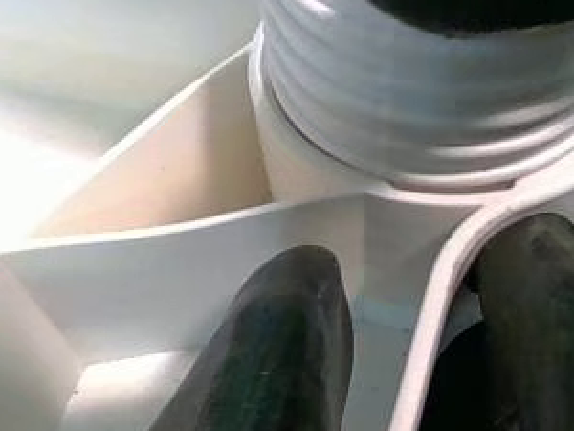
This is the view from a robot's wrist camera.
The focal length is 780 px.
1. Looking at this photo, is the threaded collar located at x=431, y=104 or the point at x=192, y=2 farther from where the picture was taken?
the point at x=192, y=2
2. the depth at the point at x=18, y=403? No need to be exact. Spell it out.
thirteen centimetres
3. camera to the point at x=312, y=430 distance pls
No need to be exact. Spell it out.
seven centimetres
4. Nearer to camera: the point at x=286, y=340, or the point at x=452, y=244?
the point at x=286, y=340
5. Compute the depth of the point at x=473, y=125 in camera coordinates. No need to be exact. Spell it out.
nine centimetres
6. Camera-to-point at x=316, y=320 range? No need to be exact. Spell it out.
eight centimetres
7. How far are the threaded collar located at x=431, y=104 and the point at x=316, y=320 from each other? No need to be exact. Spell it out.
three centimetres
